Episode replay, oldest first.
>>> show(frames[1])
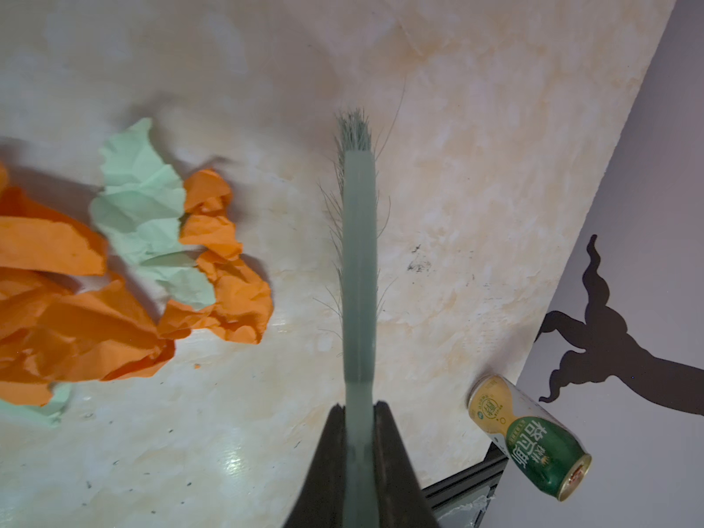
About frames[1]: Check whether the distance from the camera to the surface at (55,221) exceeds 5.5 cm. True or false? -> True.
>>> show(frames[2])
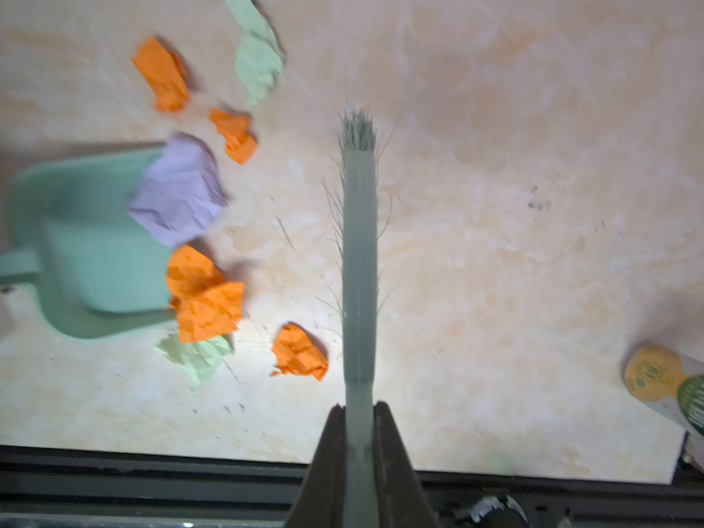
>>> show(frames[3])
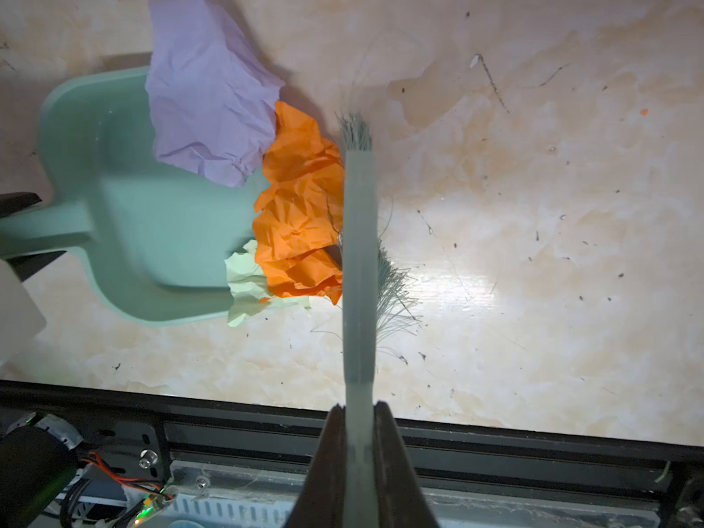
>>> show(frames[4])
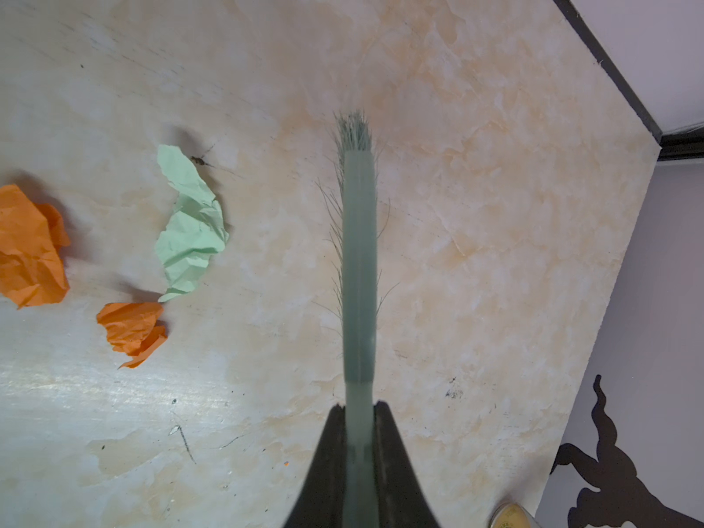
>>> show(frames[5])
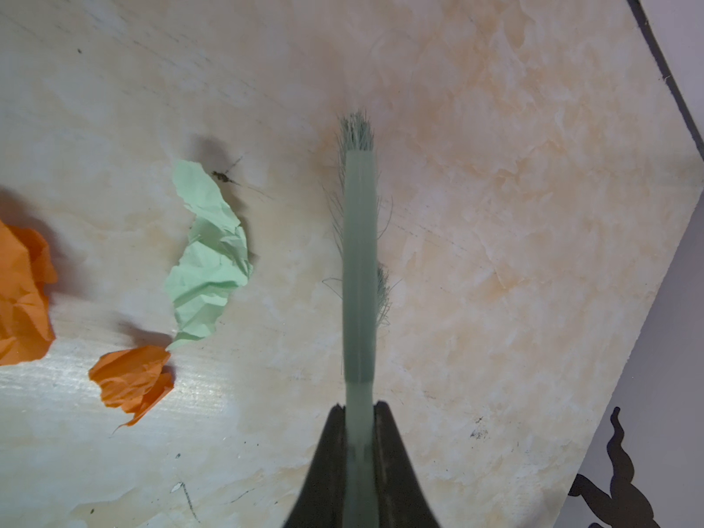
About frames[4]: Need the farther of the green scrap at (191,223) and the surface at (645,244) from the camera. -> The surface at (645,244) is deeper.
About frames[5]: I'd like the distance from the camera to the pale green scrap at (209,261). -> The pale green scrap at (209,261) sits about 16.4 cm away.
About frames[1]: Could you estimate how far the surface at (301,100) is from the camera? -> I'd say 16.7 cm.
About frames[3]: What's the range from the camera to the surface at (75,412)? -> It's about 26.1 cm away.
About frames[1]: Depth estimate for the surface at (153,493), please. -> It's roughly 21.4 cm from the lens.
